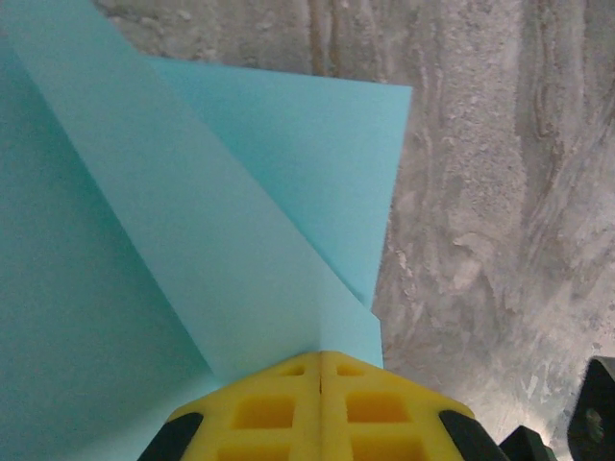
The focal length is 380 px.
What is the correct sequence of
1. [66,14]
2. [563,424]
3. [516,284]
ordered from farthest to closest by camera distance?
[563,424] → [516,284] → [66,14]

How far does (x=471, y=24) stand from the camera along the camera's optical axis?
0.120 m

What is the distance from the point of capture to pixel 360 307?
9.6cm

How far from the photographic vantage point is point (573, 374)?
466 millimetres

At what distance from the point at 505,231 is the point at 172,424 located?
17.8 centimetres

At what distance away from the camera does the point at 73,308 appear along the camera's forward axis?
2.66 inches

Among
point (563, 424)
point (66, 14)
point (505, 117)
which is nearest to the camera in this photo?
point (66, 14)

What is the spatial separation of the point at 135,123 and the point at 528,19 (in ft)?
0.507

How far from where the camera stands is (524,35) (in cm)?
14.4

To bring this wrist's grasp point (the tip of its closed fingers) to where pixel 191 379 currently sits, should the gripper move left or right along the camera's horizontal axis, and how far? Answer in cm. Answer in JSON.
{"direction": "left", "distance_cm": 2.9}

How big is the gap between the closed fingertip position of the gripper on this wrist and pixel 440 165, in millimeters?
83

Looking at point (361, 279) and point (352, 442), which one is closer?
point (352, 442)

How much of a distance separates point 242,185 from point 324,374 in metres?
0.041

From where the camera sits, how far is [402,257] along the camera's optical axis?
13.4 cm

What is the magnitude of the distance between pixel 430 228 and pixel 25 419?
126 millimetres

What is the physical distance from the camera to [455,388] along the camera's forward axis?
20.9cm

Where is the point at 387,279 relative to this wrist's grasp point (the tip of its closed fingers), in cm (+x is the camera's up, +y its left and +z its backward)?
(1.8, -2.5, -3.9)

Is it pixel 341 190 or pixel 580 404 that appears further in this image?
pixel 580 404

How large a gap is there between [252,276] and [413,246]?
83 mm

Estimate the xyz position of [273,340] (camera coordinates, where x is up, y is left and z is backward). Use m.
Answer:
(-0.022, 0.008, -0.077)

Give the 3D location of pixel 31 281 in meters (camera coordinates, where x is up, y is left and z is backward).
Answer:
(-0.008, 0.047, -0.062)

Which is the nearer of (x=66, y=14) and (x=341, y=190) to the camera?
(x=66, y=14)

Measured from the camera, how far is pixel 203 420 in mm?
61

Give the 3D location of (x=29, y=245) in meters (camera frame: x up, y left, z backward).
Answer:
(-0.002, 0.046, -0.060)

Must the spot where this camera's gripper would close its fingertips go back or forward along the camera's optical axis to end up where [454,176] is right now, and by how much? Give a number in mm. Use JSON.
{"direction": "forward", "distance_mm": 48}

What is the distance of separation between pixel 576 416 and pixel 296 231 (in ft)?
0.427

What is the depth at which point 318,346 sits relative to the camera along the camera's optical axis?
0.285 feet
